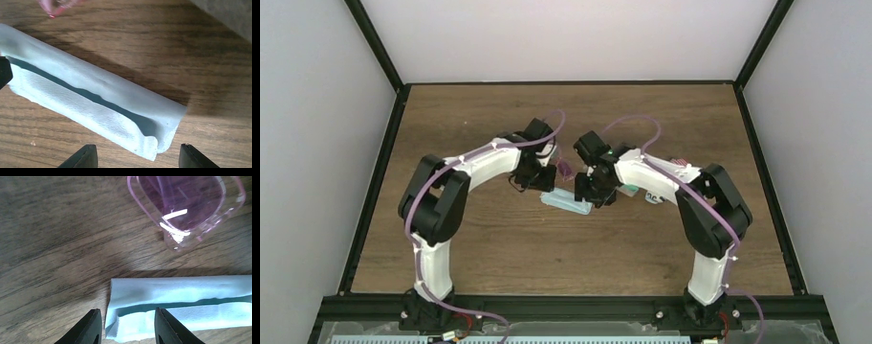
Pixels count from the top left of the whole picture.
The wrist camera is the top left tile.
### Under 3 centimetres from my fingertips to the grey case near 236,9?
nope

